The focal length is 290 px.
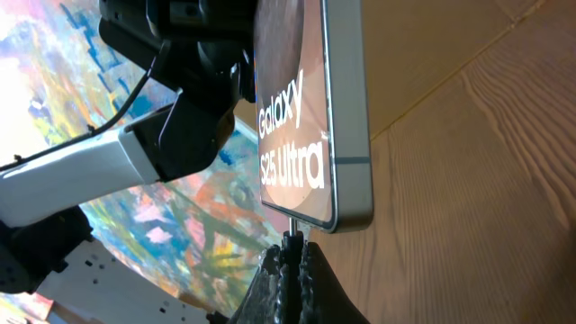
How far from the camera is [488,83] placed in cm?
51.4

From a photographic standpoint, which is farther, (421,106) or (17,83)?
(17,83)

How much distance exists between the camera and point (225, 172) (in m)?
1.013

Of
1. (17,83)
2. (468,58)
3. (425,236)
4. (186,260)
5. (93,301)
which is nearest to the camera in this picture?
(93,301)

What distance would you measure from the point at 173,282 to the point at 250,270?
0.541 metres

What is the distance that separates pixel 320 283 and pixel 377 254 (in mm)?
444

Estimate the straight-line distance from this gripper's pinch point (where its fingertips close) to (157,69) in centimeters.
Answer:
19.0

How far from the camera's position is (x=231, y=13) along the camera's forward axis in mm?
126

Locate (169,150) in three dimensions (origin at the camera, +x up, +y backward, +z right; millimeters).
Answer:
(8, -229, -91)

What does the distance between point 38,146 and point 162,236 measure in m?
0.621

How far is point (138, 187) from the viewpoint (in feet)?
3.882

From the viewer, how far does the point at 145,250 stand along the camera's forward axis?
4.762 ft

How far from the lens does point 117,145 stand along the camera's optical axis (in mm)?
242

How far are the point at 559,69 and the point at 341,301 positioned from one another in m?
0.524

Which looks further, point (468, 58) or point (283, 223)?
point (283, 223)

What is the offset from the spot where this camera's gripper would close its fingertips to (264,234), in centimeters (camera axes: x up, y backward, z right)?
(-25.6, -105.2, -8.2)

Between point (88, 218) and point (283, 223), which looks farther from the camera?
point (88, 218)

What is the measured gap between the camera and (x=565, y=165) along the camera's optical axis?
1.016 feet

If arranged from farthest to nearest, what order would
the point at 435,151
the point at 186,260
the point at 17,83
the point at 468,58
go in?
1. the point at 186,260
2. the point at 17,83
3. the point at 468,58
4. the point at 435,151

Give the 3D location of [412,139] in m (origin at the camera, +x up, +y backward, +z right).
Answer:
(0.043, -0.606, 0.265)

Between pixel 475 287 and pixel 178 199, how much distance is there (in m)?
1.060

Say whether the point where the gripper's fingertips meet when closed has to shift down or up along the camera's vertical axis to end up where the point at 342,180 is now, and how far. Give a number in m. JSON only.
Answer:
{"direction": "up", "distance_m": 0.031}

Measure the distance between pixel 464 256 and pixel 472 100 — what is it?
313 millimetres

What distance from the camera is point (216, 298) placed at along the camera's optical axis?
1.543 m

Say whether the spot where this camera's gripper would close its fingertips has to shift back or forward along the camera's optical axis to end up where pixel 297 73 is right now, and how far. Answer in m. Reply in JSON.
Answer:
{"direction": "back", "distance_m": 0.020}

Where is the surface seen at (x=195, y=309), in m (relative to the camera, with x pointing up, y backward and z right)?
(-0.205, -0.400, -0.123)

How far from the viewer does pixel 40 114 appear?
3.485 feet
